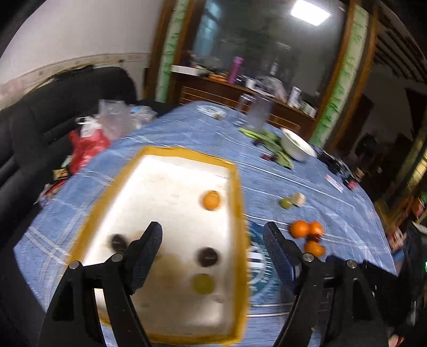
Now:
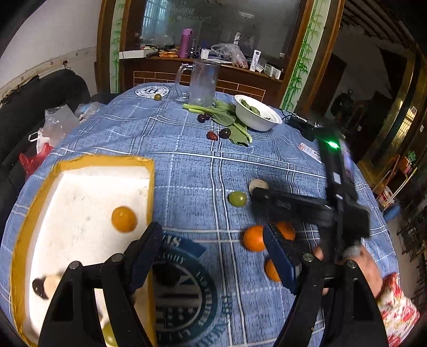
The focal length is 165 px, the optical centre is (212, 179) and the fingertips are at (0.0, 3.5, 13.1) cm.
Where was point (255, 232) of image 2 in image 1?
[300, 223]
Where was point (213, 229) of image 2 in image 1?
[271, 219]
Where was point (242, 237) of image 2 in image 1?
[289, 228]
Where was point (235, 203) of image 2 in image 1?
[284, 206]
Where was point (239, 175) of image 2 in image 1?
[286, 189]
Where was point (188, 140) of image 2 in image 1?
[249, 157]
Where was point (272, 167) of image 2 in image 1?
[308, 188]
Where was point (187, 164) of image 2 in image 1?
[251, 173]
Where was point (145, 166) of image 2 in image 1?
[228, 168]
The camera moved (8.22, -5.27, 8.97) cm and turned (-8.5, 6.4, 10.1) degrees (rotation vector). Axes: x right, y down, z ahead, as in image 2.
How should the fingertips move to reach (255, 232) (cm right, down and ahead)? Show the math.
Match in image 1: (300, 223)
Lens distortion: noticeable, but triangulation still works here
Corrected for the turn = (300, 223) rotated by (8.5, -6.4, -10.1) degrees = (280, 183)
Parallax in y = 183 − 232 = -49 px
Pixels from centre = 183 − 179 = 4 px
Depth = (focal length × move down − pixels from centre × move ahead) / parallax = (165 × (-5.27) − 4 × 8.97) / (-49) = (-869.55 − 35.88) / (-49) = -905.43 / (-49) = 18.5 cm
Right of the camera ≈ 5.1 cm
Down from the camera ≈ 6.3 cm
From the fingertips = (right, down, depth) − fingertips = (5.1, 6.3, 18.5) − (0.0, 3.5, 13.1) = (5.1, 2.8, 5.4) cm
Between the fingers? no
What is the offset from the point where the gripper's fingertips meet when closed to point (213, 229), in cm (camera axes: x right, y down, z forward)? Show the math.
Match in image 1: (271, 219)
Lens distortion: small
Corrected for the turn = (271, 219) rotated by (8.5, -6.4, -10.1) degrees = (254, 184)
Parallax in y = 184 − 229 = -45 px
Pixels from centre = 184 − 179 = 5 px
Depth = (focal length × move down − pixels from centre × move ahead) / parallax = (165 × (-5.27) − 5 × 8.97) / (-45) = (-869.55 − 44.85) / (-45) = -914.4 / (-45) = 20.3 cm
Right of the camera ≈ 0.1 cm
Down from the camera ≈ 6.3 cm
From the fingertips = (right, down, depth) − fingertips = (0.1, 6.3, 20.3) − (0.0, 3.5, 13.1) = (0.1, 2.8, 7.2) cm
Between the fingers? no
